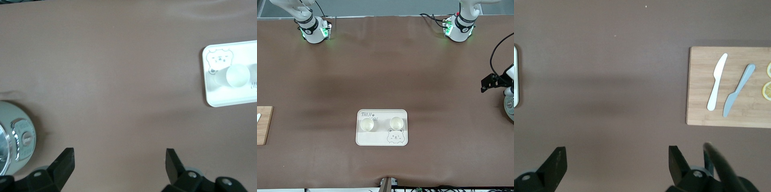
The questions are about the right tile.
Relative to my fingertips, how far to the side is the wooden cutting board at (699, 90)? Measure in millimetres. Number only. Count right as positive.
226
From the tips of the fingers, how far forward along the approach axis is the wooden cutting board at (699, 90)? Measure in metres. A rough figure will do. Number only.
0.36
